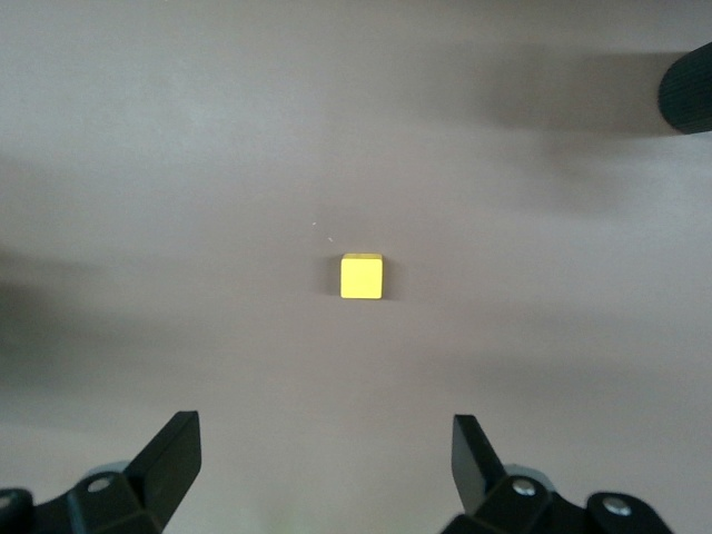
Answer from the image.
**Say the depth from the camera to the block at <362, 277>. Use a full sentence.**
The estimated depth of the block at <362, 277> from the camera is 0.523 metres.

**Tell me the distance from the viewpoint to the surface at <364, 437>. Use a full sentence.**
In this image, the depth of the surface at <364, 437> is roughly 0.622 metres.

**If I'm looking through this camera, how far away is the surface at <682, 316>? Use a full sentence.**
Measured from the camera, the surface at <682, 316> is 0.569 metres away.

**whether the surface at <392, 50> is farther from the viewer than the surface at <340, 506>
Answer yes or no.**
no

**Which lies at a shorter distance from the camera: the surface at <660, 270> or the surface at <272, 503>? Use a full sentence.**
In the comparison between the surface at <660, 270> and the surface at <272, 503>, the closer to the camera is the surface at <660, 270>.

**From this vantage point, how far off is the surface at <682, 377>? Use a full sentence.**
The camera sees the surface at <682, 377> at a depth of 0.583 metres.

